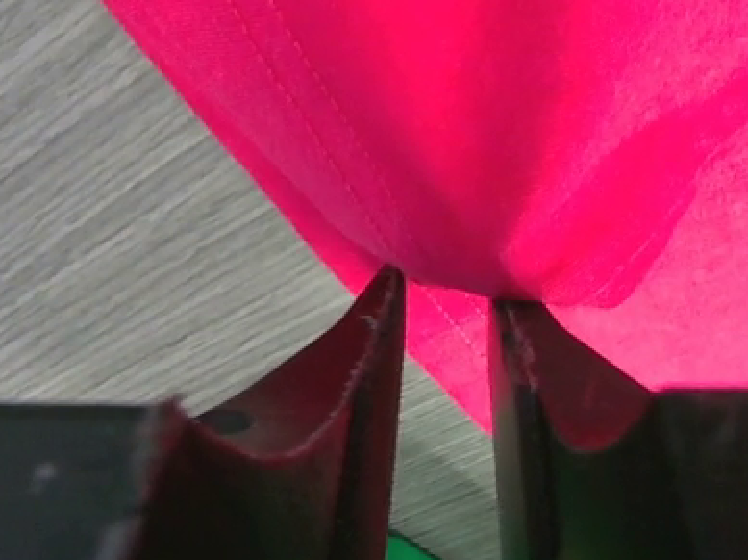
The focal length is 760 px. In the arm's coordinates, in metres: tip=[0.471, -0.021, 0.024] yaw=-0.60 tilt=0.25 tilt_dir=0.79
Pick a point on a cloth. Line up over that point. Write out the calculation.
Cloth: pixel (664, 27)
Where the gripper would land: (450, 273)
Gap right in the picture ≈ 0.033 m
Gap up in the picture ≈ 0.052 m
Picture right, in the arm's axes = (cos(yaw), sin(yaw)) = (cos(-0.60), sin(-0.60)) = (0.825, -0.565)
Picture up, in the arm's axes = (-sin(yaw), cos(yaw)) = (0.565, 0.825)
Move = gap right × picture right + gap up × picture up = 0.033 × (0.825, -0.565) + 0.052 × (0.565, 0.825) = (0.057, 0.024) m
Target = tip + move = (0.471, -0.021) + (0.057, 0.024) = (0.528, 0.003) m
Length of the move = √(0.057² + 0.024²) = 0.062 m
Already lined up (within 0.02 m)? 0.062 ≥ 0.02, so no
